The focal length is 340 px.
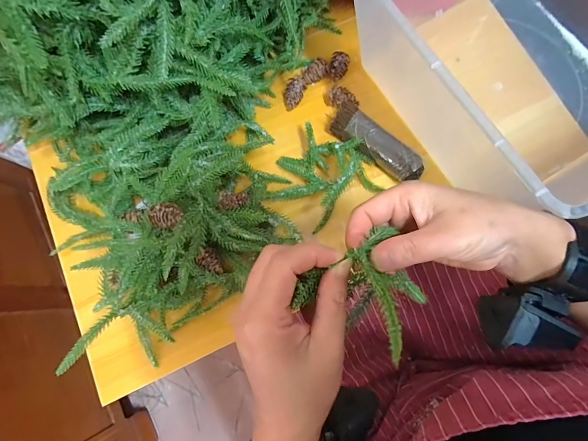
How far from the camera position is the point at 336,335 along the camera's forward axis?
19.0cm

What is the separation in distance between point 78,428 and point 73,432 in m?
0.014

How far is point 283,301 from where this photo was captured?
7.03 inches

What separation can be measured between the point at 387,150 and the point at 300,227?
0.409 feet

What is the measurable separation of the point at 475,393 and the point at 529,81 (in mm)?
358

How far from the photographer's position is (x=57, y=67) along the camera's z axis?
0.959 ft

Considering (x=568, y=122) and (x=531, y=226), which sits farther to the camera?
(x=568, y=122)

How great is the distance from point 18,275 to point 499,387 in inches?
31.91

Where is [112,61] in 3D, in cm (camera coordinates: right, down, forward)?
(-15.3, -13.5, 30.5)

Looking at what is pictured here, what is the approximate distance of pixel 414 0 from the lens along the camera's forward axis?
40.0 cm

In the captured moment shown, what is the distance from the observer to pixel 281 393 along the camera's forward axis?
18.1 centimetres

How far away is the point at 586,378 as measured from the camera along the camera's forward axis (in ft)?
0.645

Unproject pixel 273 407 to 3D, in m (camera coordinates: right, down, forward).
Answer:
(-0.010, 0.102, 0.187)

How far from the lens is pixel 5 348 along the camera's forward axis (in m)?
0.593

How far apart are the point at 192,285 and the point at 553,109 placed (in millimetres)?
445

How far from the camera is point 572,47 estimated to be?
386 millimetres

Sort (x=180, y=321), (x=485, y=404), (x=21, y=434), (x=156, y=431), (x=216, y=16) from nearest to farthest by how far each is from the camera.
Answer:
(x=485, y=404) → (x=216, y=16) → (x=180, y=321) → (x=21, y=434) → (x=156, y=431)

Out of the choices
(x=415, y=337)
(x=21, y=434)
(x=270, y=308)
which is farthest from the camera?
(x=21, y=434)

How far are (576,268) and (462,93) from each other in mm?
142

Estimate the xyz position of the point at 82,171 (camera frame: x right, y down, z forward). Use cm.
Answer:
(-20.6, -4.9, 35.6)

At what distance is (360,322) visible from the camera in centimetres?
40.8

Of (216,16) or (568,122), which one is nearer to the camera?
(216,16)

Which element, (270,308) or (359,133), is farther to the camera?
(359,133)
